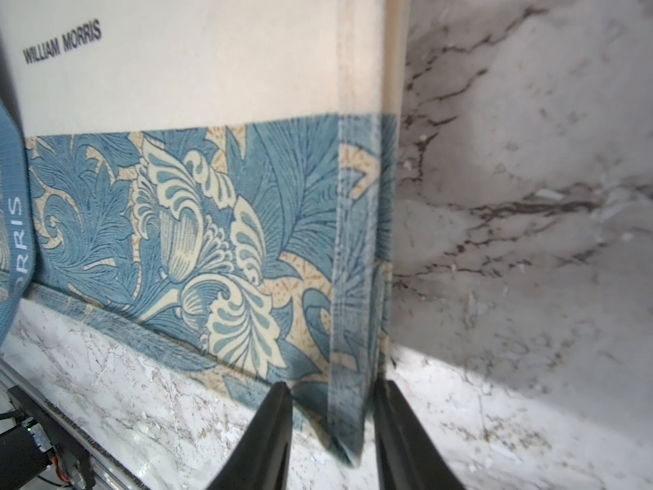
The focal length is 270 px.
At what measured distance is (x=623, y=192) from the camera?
0.241 feet

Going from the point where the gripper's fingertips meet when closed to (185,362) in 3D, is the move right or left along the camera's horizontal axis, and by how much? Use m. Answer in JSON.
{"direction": "left", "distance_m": 0.065}

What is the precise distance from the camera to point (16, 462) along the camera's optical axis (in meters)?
0.332

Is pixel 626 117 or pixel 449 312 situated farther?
pixel 449 312

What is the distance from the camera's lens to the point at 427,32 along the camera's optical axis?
0.273 feet

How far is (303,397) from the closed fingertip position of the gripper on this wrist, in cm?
1.2

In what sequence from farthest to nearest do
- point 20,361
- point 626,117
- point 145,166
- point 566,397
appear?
point 20,361
point 145,166
point 566,397
point 626,117

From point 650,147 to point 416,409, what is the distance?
0.110 metres

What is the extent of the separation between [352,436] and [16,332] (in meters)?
0.496

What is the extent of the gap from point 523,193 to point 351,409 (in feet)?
0.268

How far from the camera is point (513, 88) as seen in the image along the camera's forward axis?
7.8cm

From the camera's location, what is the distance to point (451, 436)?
113mm

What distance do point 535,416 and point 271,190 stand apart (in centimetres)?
11.7

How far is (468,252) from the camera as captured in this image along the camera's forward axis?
94mm

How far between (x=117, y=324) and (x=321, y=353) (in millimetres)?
124

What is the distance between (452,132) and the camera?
0.087 metres

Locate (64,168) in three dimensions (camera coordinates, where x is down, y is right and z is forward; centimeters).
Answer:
(-3.8, -13.9, 14.4)

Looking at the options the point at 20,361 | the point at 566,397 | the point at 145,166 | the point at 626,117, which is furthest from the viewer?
the point at 20,361

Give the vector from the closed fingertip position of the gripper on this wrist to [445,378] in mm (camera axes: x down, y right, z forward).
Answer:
(-1, 47, 13)

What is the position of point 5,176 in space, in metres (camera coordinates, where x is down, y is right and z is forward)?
(-0.040, -0.201, 0.171)

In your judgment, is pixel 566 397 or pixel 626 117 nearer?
pixel 626 117

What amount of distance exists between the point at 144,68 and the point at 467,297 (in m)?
0.143

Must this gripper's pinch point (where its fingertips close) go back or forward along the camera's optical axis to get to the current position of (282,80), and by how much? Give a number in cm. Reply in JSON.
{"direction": "back", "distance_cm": 1.8}

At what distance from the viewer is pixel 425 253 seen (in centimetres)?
10.0

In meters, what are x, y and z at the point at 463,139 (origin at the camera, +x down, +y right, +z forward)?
(-0.031, 0.043, 0.086)

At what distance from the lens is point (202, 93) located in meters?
0.092

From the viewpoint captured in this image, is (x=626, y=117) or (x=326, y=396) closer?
(x=626, y=117)
